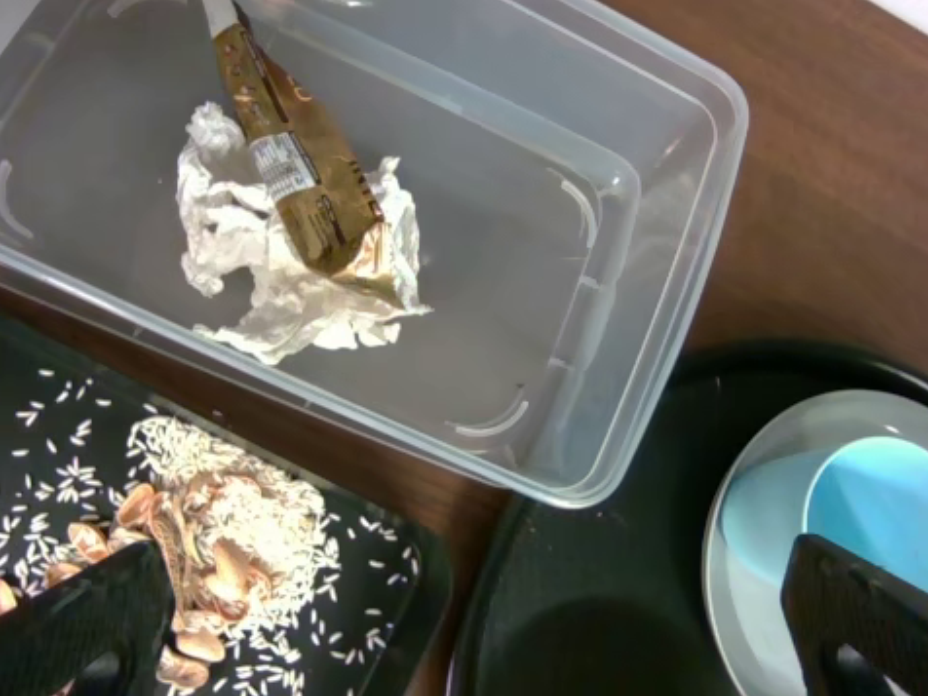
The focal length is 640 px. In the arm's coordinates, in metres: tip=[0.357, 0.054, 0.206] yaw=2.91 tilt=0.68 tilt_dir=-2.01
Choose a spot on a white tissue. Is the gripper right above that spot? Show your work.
White tissue: at (310, 310)
Going straight down, the gripper lands at: (405, 509)
Offset right in the picture ≈ -0.044 m
Offset up in the picture ≈ 0.083 m
Picture right, in the arm's axes = (cos(yaw), sin(yaw)) = (cos(2.91), sin(2.91)) = (-0.973, 0.230)
Picture up, in the arm's axes = (-sin(yaw), cos(yaw)) = (-0.230, -0.973)
Move = offset right × picture right + offset up × picture up = -0.044 × (-0.973, 0.230) + 0.083 × (-0.230, -0.973) = (0.024, -0.091) m
Target = tip + move = (0.357, 0.054) + (0.024, -0.091) = (0.381, -0.037) m
Distance to move = √(0.024² + (-0.091)²) = 0.094 m
Lined up (within 0.02 m)? 0.094 ≥ 0.02, so no
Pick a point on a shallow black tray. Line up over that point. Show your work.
Shallow black tray: at (587, 626)
Going straight down, the gripper lands at: (405, 509)
Offset right in the picture ≈ 0.090 m
Offset up in the picture ≈ -0.055 m
Picture right, in the arm's axes = (cos(yaw), sin(yaw)) = (cos(2.91), sin(2.91)) = (-0.973, 0.230)
Picture up, in the arm's axes = (-sin(yaw), cos(yaw)) = (-0.230, -0.973)
Move = offset right × picture right + offset up × picture up = 0.090 × (-0.973, 0.230) + (-0.055) × (-0.230, -0.973) = (-0.075, 0.074) m
Target = tip + move = (0.357, 0.054) + (-0.075, 0.074) = (0.282, 0.128) m
Distance to move = √((-0.075)² + 0.074²) = 0.105 m
Already lined up (within 0.02 m)? 0.105 ≥ 0.02, so no
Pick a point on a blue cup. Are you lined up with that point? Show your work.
Blue cup: at (868, 494)
Going straight down, the gripper lands at: (405, 509)
Offset right in the picture ≈ 0.204 m
Offset up in the picture ≈ 0.009 m
Picture right, in the arm's axes = (cos(yaw), sin(yaw)) = (cos(2.91), sin(2.91)) = (-0.973, 0.230)
Picture up, in the arm's axes = (-sin(yaw), cos(yaw)) = (-0.230, -0.973)
Move = offset right × picture right + offset up × picture up = 0.204 × (-0.973, 0.230) + 0.009 × (-0.230, -0.973) = (-0.201, 0.038) m
Target = tip + move = (0.357, 0.054) + (-0.201, 0.038) = (0.156, 0.092) m
Distance to move = √((-0.201)² + 0.038²) = 0.205 m
Lined up (within 0.02 m)? 0.205 ≥ 0.02, so no
